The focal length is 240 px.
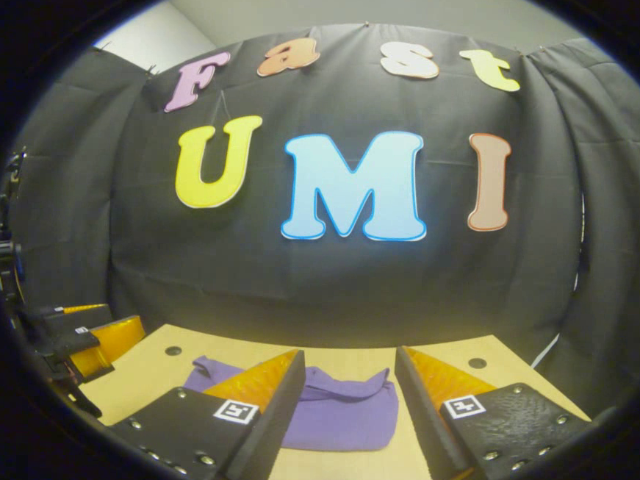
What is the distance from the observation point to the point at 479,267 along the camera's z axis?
1.686 ft

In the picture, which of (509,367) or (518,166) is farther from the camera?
(518,166)

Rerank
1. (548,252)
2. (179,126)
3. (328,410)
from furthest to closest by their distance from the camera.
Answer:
(179,126) → (548,252) → (328,410)

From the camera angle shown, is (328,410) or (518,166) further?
(518,166)

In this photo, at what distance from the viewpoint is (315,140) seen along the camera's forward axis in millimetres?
548

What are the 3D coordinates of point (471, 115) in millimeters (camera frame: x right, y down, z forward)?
(410, -407, 474)

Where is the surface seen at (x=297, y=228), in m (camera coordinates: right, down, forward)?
(-0.054, -0.032, 0.573)

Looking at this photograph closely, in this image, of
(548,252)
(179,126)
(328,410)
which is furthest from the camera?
(179,126)

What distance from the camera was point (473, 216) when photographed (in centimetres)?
50.0

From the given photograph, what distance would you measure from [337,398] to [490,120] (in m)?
0.881

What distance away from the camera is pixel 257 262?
59.8 centimetres

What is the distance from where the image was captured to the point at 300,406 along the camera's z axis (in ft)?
1.156

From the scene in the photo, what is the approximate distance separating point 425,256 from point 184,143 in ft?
2.610

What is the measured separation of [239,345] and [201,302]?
187 millimetres

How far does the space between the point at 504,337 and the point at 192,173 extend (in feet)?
3.580

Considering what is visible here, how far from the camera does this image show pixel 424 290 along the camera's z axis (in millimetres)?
539

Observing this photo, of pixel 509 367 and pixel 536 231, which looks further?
pixel 536 231

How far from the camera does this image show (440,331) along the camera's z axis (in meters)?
0.544

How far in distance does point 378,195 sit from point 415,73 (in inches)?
18.24

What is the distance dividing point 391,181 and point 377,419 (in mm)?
564

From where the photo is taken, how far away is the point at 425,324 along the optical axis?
0.548 meters

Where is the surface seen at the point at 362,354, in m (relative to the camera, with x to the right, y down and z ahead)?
(0.103, 0.339, 0.542)

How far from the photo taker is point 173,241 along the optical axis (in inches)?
25.20
